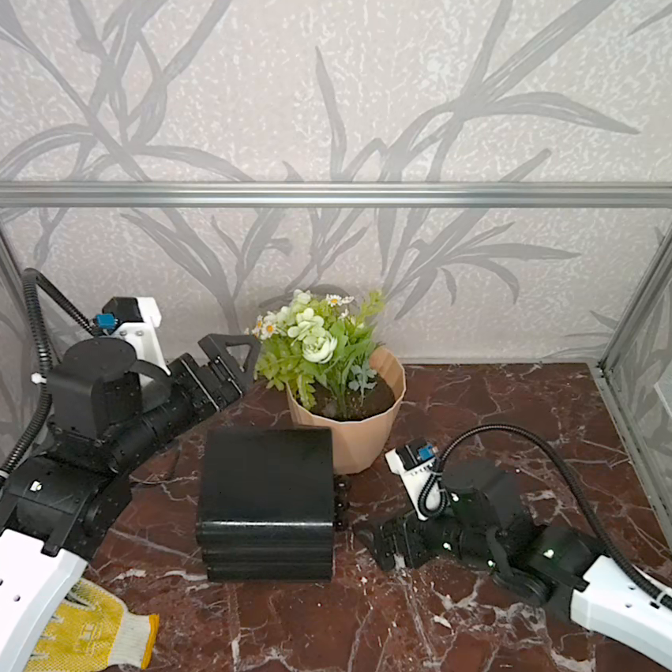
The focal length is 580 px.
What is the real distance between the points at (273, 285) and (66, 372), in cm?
72.2
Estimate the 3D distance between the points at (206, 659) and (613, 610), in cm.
57.3
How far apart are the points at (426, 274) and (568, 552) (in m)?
0.68
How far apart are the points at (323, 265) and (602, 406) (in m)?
0.63
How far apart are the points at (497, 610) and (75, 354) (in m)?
0.73
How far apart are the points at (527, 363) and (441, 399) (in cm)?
22.1
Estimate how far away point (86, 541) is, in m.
0.46
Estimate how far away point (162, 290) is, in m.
1.13
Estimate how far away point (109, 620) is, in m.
0.88
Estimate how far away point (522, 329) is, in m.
1.22
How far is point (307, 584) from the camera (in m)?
0.92
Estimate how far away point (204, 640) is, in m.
0.87
